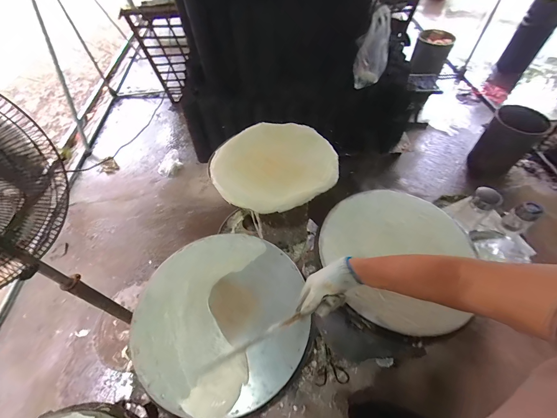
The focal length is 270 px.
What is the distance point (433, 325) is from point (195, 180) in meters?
1.735

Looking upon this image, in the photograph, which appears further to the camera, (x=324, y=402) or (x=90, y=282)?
(x=90, y=282)

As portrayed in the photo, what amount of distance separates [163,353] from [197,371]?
87mm

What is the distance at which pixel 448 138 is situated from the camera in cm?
226.7

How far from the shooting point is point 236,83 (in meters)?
1.710

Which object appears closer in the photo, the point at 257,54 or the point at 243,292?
the point at 243,292

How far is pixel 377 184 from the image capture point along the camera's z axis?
6.473 feet

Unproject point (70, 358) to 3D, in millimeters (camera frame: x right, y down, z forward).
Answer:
(-1037, 747, 1347)

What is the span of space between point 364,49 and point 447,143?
49.81 inches

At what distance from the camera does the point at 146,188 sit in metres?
1.987

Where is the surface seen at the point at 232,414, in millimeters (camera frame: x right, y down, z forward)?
(-86, 381, 501)

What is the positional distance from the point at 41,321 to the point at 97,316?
401 millimetres

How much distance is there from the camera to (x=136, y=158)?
2206 mm

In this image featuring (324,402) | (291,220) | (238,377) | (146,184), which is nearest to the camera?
(238,377)

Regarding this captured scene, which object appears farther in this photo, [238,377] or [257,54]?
[257,54]

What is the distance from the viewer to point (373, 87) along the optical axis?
1.585m

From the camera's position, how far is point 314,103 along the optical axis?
1.643 m

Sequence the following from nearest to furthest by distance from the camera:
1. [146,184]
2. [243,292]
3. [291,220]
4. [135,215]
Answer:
[243,292], [291,220], [135,215], [146,184]

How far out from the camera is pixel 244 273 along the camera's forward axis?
0.661 meters

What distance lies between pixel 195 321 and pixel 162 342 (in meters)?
0.073

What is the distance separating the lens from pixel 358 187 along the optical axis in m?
1.955

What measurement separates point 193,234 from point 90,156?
4.271 feet

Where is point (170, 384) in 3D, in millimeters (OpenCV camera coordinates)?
(-212, 344, 531)
